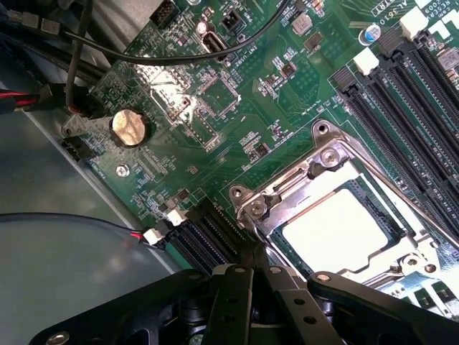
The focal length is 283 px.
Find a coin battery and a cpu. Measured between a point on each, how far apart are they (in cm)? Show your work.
Coin battery: pixel (129, 127), depth ≈ 15.6 cm
Cpu: pixel (334, 231), depth ≈ 14.7 cm
Offset in the image plane ≈ 12.3 cm
Depth offset = 15.6 − 14.7 = 0.9 cm
Straight-line distance = √(offset in the image plane² + depth offset²) = √(12.3² + 0.9²) = 12.3 cm
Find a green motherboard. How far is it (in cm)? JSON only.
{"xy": [237, 107], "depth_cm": 14.6}
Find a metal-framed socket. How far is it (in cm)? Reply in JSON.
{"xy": [322, 154], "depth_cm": 13.7}
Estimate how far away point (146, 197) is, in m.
0.174
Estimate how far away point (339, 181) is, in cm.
13.9
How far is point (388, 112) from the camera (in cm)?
12.7
